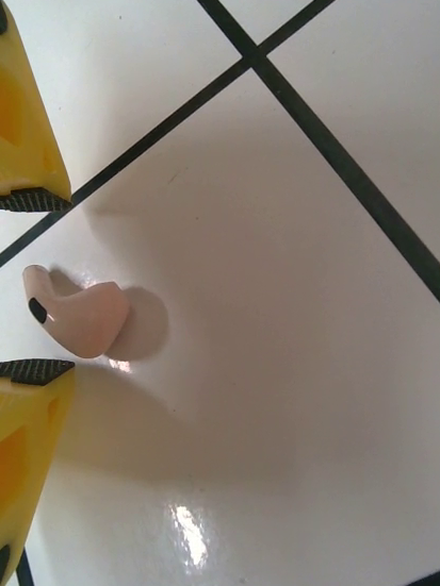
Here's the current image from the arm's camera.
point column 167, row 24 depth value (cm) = 10
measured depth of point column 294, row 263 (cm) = 8
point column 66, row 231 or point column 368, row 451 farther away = point column 66, row 231
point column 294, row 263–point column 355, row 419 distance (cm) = 3
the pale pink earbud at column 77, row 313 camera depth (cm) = 9
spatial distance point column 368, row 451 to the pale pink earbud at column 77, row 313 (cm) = 6
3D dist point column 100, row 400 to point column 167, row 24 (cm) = 9
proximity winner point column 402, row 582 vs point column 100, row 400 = point column 402, row 582
